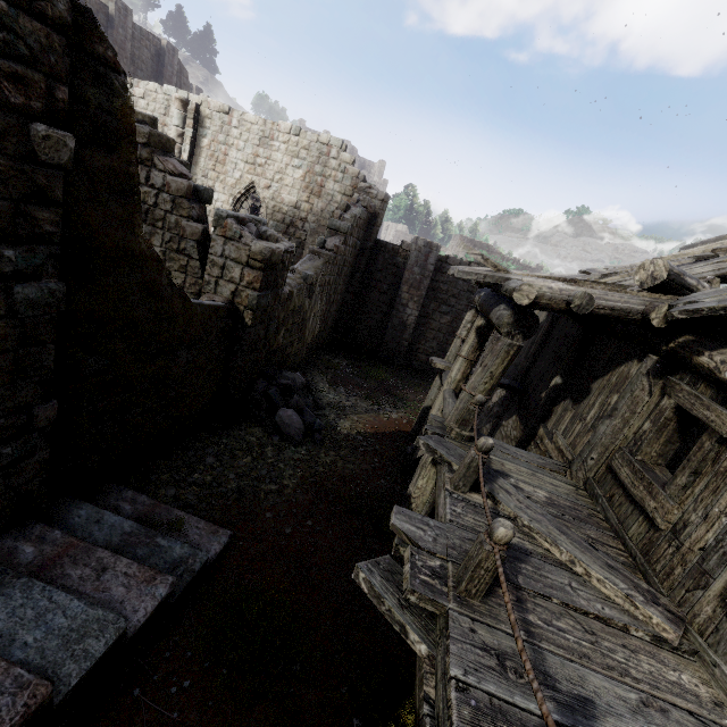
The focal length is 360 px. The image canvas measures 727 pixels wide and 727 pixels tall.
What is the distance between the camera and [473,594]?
314cm

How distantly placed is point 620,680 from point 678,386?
361 centimetres

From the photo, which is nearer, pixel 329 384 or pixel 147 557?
pixel 147 557

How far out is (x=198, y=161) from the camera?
17672 mm

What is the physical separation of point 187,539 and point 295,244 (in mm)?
14738

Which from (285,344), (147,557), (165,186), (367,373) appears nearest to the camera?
(147,557)

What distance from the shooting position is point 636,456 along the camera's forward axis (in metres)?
5.00

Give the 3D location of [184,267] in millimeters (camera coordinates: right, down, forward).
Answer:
(-4222, -2265, 8578)

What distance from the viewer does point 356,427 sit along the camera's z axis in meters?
10.9

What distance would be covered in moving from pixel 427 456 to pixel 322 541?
239cm

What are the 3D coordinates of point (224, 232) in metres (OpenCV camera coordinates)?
(-2.99, -2.82, 7.80)

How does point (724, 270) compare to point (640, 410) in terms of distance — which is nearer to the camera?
point (640, 410)

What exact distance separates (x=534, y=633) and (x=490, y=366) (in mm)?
3630

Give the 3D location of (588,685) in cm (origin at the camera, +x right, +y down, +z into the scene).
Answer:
(169, 242, 273)

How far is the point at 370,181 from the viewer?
77375mm

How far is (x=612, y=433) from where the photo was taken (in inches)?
220

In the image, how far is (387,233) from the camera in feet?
236

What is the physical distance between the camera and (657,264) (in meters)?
5.20

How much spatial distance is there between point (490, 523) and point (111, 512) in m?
5.18

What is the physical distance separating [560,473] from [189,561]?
5708 millimetres

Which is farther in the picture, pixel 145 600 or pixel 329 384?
pixel 329 384

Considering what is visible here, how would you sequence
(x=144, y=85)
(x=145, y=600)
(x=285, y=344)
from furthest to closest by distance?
1. (x=144, y=85)
2. (x=285, y=344)
3. (x=145, y=600)

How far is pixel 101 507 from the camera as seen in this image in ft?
18.3
